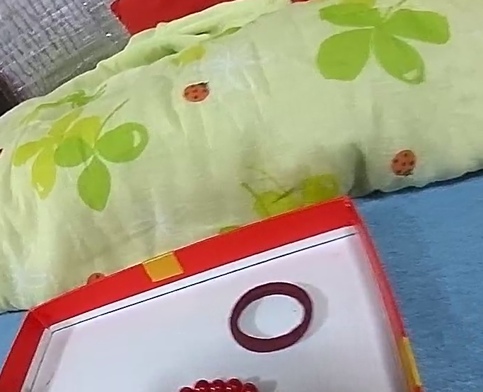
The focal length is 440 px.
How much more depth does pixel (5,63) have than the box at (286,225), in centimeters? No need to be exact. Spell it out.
Fifty-nine centimetres.
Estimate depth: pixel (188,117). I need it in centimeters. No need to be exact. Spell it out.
Thirty centimetres.
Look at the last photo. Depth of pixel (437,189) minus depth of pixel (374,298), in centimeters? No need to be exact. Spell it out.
Six centimetres.
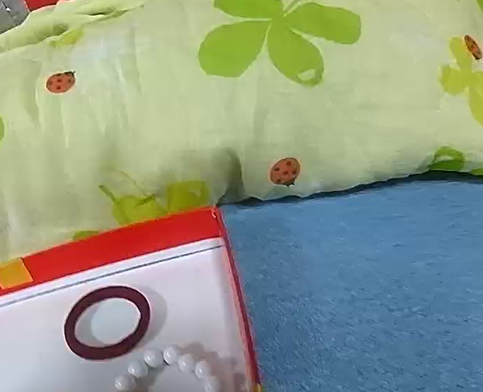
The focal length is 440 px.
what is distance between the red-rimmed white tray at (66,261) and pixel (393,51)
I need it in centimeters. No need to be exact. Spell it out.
Twenty-four centimetres.
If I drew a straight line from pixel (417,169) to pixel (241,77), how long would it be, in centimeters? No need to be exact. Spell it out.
Twelve centimetres.
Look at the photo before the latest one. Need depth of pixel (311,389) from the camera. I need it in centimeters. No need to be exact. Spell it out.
Twenty centimetres.
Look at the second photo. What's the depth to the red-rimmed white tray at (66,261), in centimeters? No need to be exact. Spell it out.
Twenty-five centimetres.
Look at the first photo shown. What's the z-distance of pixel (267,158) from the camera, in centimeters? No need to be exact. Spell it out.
Twenty-nine centimetres.
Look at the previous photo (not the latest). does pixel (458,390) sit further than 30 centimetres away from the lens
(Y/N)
N.
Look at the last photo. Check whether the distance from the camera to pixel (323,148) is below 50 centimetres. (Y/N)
Y.
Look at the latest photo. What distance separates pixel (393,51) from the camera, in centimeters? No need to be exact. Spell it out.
Twenty-six centimetres.
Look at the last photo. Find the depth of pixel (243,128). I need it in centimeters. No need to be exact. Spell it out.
Twenty-four centimetres.
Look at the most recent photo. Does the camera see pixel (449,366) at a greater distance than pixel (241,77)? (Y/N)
N.
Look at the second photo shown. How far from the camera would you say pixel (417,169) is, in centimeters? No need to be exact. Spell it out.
Twenty-seven centimetres.
